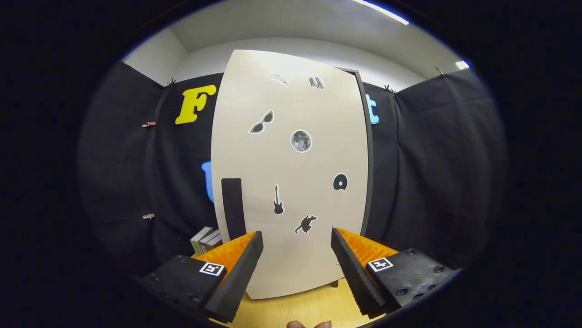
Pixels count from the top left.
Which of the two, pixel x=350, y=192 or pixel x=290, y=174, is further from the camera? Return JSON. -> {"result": "pixel x=350, y=192"}
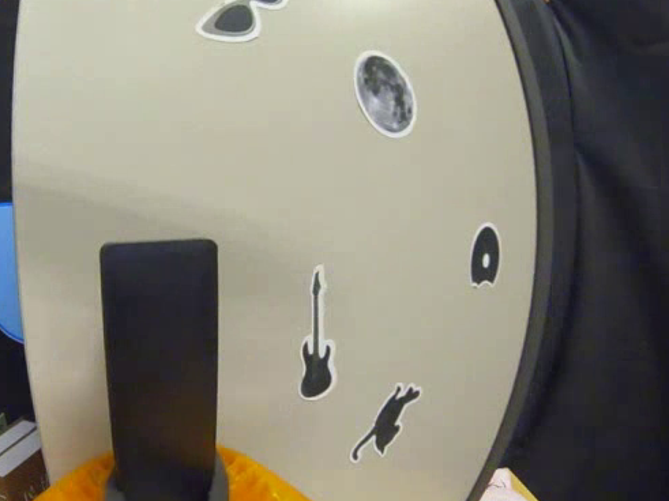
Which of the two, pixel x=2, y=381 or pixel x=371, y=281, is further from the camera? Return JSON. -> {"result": "pixel x=2, y=381"}
